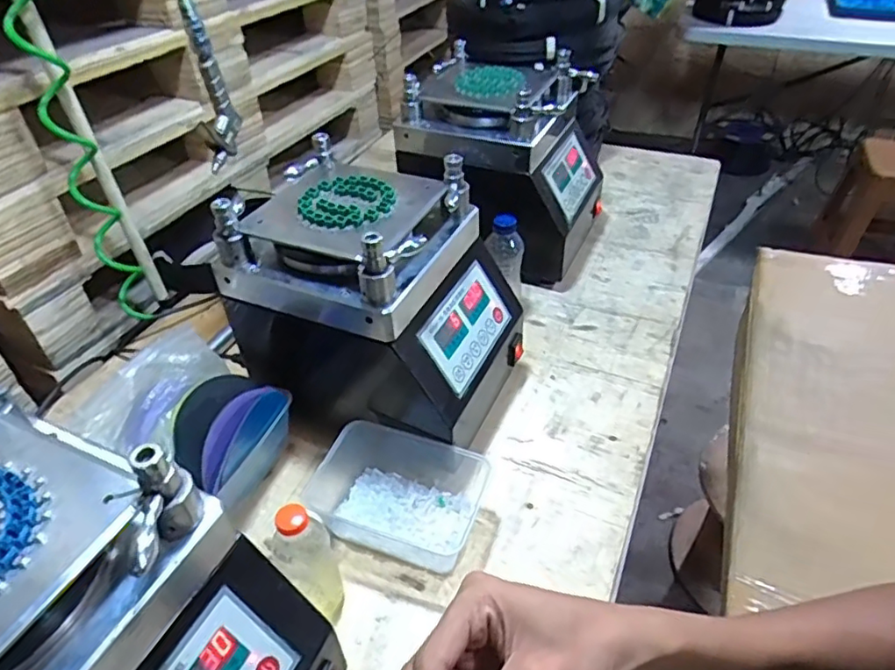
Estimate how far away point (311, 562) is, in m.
0.53
